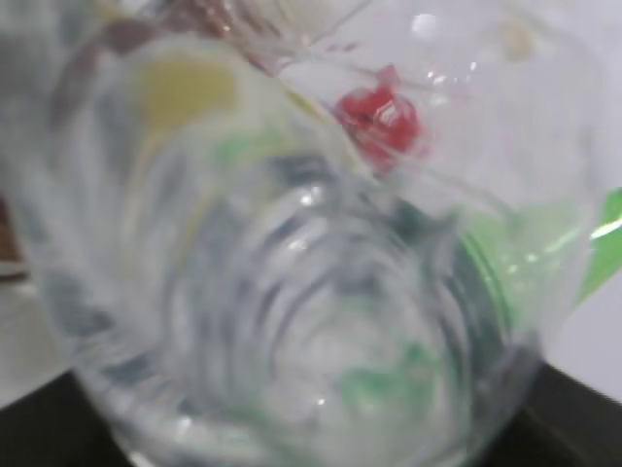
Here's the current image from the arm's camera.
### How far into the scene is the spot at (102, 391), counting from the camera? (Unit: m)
about 0.073m

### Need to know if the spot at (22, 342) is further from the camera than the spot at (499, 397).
yes

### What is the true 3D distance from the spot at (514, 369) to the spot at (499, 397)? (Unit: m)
about 0.010m

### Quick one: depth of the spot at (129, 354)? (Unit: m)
about 0.084m

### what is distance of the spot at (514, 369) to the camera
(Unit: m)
about 0.080m

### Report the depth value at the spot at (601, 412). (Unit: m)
about 0.066m

